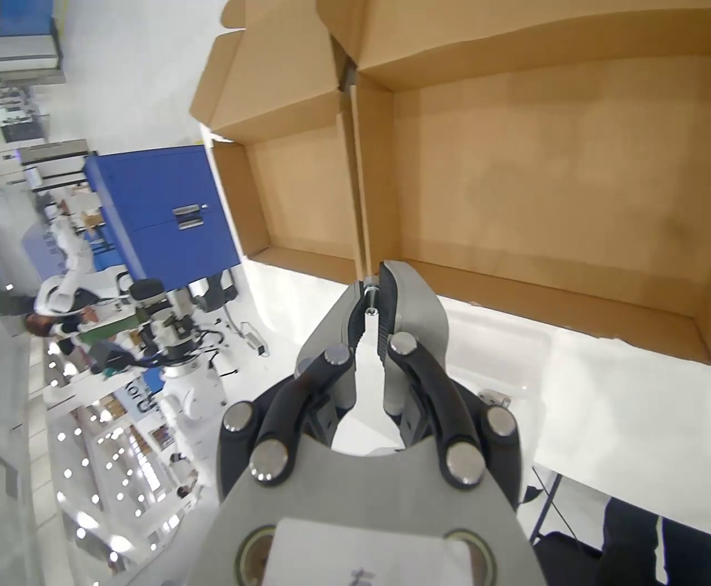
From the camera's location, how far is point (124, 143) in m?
2.844

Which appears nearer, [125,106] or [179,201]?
[179,201]

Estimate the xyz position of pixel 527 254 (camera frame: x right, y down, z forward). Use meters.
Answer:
(0.170, -0.027, 0.280)

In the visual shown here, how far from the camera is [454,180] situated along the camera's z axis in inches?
11.56

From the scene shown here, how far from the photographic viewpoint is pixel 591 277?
25.3 centimetres

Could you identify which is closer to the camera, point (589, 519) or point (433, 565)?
point (433, 565)

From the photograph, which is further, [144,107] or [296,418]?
[144,107]

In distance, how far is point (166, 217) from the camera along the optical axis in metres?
1.150

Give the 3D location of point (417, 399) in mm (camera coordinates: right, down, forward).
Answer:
(16, 35, 79)

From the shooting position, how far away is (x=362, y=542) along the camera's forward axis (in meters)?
0.045

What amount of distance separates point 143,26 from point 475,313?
123.68 inches

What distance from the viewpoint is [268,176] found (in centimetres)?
49.0

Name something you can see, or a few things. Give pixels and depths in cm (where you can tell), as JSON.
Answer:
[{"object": "bracket", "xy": [495, 397]}, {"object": "small metal screw", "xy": [371, 300], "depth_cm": 12.4}]

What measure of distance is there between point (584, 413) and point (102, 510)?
20.488 feet

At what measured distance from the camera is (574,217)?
0.245 metres

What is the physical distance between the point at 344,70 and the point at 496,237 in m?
0.237

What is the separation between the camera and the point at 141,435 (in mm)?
4096

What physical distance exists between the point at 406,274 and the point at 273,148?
17.53 inches
